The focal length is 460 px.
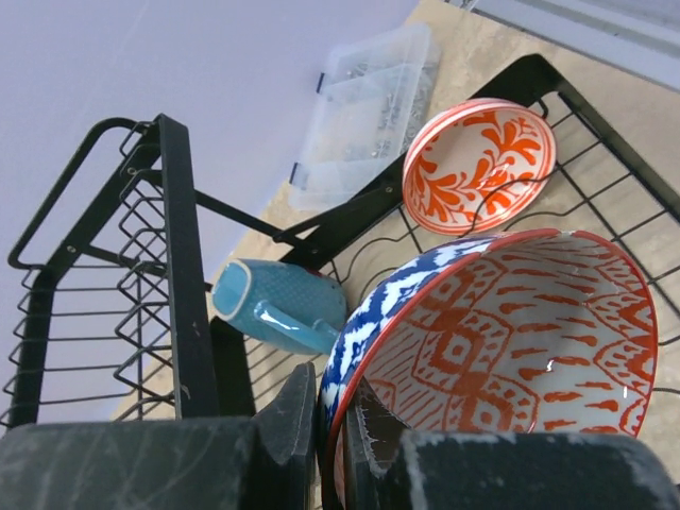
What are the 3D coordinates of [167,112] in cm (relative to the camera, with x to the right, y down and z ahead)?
(-19.0, -15.7, 50.5)

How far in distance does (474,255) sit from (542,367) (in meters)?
0.09

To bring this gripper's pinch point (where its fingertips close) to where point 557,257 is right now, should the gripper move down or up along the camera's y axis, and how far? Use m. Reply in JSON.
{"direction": "up", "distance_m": 0.037}

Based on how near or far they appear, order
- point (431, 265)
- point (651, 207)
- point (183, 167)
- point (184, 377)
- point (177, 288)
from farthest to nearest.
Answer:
point (651, 207)
point (183, 167)
point (177, 288)
point (184, 377)
point (431, 265)

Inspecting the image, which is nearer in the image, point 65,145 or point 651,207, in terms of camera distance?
point 651,207

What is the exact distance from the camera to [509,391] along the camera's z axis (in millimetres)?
174

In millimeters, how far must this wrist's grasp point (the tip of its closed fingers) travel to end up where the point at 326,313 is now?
264

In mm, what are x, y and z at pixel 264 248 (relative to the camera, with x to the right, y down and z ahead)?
(-97, -9, 593)

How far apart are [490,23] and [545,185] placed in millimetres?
209

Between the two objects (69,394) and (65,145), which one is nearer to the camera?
(65,145)

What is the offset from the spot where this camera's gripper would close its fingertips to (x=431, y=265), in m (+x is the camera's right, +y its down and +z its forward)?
(0.025, -0.035, -0.033)

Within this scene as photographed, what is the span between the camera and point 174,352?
0.615 feet

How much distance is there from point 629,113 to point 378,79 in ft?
0.79

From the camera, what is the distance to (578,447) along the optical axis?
1.28 inches

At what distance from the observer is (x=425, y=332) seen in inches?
6.48

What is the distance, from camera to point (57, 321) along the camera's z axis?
23.99 inches

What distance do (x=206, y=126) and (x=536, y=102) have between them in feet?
1.16

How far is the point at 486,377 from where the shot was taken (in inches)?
6.92

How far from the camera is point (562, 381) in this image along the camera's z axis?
6.49 inches

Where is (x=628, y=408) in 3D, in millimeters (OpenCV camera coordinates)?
(94, 50, 149)

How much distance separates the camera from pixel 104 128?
0.28 metres

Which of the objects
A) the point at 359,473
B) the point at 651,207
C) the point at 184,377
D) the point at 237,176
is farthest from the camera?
the point at 237,176

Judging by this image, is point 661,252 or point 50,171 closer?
point 661,252

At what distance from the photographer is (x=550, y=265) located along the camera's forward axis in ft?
0.48

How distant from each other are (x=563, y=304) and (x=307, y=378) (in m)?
0.09

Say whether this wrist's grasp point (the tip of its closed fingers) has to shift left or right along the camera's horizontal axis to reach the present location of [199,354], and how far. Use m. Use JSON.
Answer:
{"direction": "left", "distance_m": 0.056}

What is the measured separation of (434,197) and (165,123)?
8.18 inches
